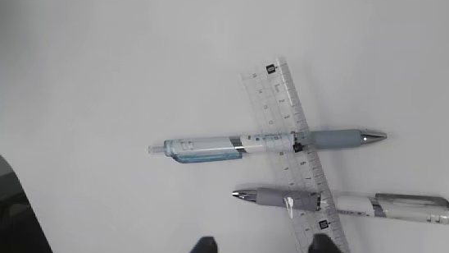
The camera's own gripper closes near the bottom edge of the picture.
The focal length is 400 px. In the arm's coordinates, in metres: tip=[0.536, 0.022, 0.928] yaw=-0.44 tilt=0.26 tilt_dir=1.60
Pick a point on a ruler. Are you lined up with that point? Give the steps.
Ruler: at (299, 174)
Going straight down, the gripper lands at: (281, 161)
Error right in the image ≈ 0.011 m
Error up in the image ≈ -0.008 m
Image right, in the arm's axes = (cos(yaw), sin(yaw)) = (cos(-0.44), sin(-0.44)) = (0.905, -0.426)
Image up, in the arm's axes = (-sin(yaw), cos(yaw)) = (0.426, 0.905)
Move = error right · image right + error up · image up = 0.011 · (0.905, -0.426) + (-0.008) · (0.426, 0.905) = (0.007, -0.012) m
New position = tip + move = (0.536, 0.022) + (0.007, -0.012) = (0.543, 0.010) m
Length of the move = √(0.007² + (-0.012)²) = 0.014 m
Lined up (within 0.02 m)? 0.014 < 0.02, so yes
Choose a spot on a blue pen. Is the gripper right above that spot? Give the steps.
Blue pen: at (206, 148)
Going straight down, the gripper lands at: (281, 161)
Error right in the image ≈ -0.048 m
Error up in the image ≈ 0.008 m
Image right, in the arm's axes = (cos(yaw), sin(yaw)) = (cos(-0.44), sin(-0.44)) = (0.905, -0.426)
Image up, in the arm's axes = (-sin(yaw), cos(yaw)) = (0.426, 0.905)
Move = error right · image right + error up · image up = -0.048 · (0.905, -0.426) + 0.008 · (0.426, 0.905) = (-0.040, 0.028) m
New position = tip + move = (0.536, 0.022) + (-0.040, 0.028) = (0.496, 0.050) m
Length of the move = √((-0.040)² + 0.028²) = 0.049 m
Lined up (within 0.02 m)? 0.049 ≥ 0.02, so no
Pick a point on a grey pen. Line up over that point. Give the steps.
Grey pen: at (360, 204)
Going straight down, the gripper lands at: (281, 161)
Error right in the image ≈ 0.050 m
Error up in the image ≈ -0.027 m
Image right, in the arm's axes = (cos(yaw), sin(yaw)) = (cos(-0.44), sin(-0.44)) = (0.905, -0.426)
Image up, in the arm's axes = (-sin(yaw), cos(yaw)) = (0.426, 0.905)
Move = error right · image right + error up · image up = 0.050 · (0.905, -0.426) + (-0.027) · (0.426, 0.905) = (0.034, -0.046) m
New position = tip + move = (0.536, 0.022) + (0.034, -0.046) = (0.570, -0.024) m
Length of the move = √(0.034² + (-0.046)²) = 0.057 m
Lined up to begin with (within 0.02 m)? 0.057 ≥ 0.02, so no
